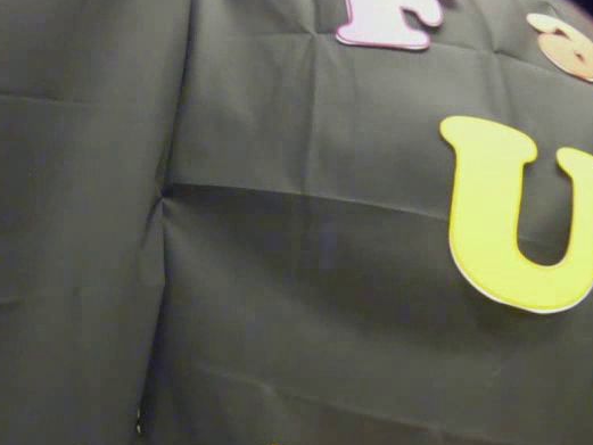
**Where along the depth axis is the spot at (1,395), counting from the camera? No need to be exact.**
Estimated at 0.41 meters.

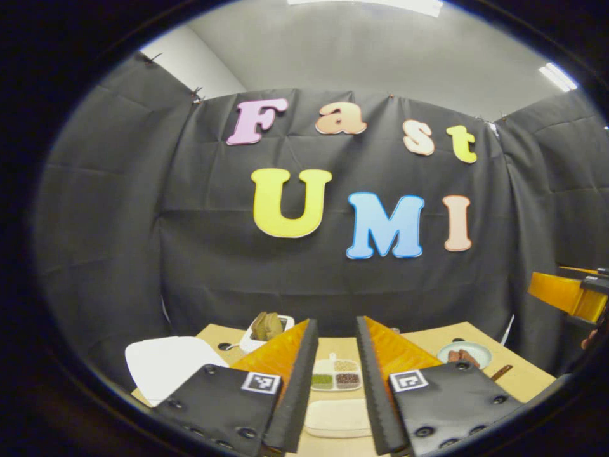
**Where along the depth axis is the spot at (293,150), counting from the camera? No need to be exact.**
Estimated at 0.91 meters.

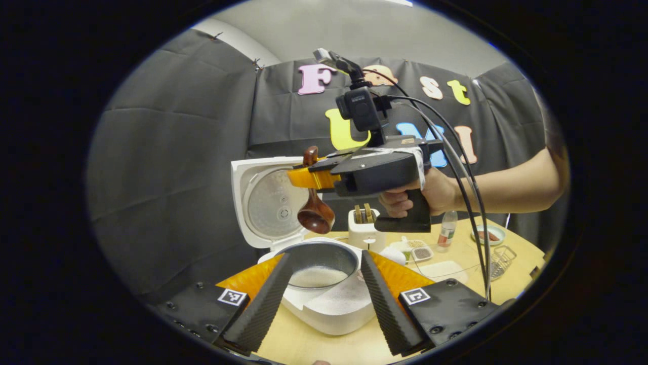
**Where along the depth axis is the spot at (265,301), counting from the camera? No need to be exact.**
Estimated at 0.07 meters.

